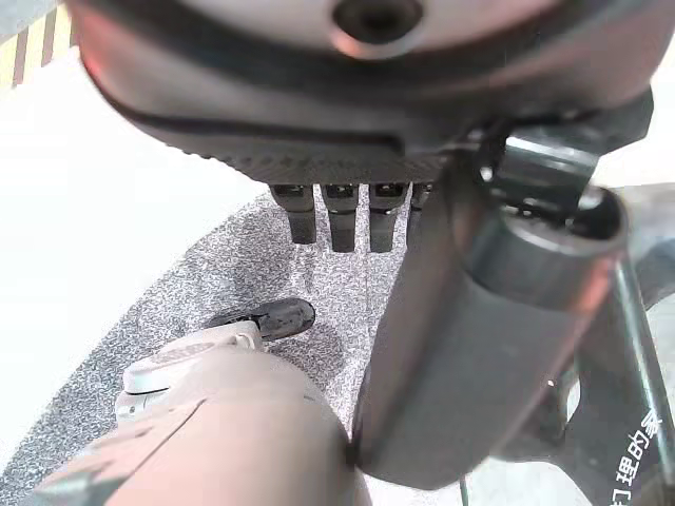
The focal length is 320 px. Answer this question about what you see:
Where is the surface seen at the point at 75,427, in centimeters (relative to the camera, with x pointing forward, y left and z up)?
(50.3, 43.9, -25.4)

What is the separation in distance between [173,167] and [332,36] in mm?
607

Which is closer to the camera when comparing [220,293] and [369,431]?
[369,431]

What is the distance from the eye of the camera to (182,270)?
549 millimetres

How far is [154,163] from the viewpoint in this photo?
1.781ft

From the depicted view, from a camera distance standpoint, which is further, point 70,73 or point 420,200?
point 70,73

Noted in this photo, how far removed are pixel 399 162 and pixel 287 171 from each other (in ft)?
0.097

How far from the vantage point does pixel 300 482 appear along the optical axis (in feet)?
0.261

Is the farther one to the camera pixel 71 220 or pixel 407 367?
pixel 71 220

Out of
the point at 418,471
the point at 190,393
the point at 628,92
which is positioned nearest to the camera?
the point at 628,92

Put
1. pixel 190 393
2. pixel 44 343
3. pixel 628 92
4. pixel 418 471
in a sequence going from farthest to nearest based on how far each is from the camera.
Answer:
1. pixel 44 343
2. pixel 190 393
3. pixel 418 471
4. pixel 628 92

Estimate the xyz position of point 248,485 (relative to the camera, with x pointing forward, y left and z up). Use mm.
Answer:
(71, 23, -48)

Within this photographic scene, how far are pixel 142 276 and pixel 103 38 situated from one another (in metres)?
0.583

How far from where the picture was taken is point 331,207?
6.47 inches

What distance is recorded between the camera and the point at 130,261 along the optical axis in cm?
53.1

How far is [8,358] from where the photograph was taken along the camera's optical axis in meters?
0.485

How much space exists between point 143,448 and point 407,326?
71mm

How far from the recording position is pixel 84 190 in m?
0.518

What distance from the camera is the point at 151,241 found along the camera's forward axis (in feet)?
1.768

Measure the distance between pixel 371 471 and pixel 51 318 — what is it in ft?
2.083

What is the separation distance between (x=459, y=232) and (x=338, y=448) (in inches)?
3.19

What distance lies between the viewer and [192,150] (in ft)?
0.220

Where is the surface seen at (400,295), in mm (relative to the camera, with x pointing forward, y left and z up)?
(69, -10, -6)
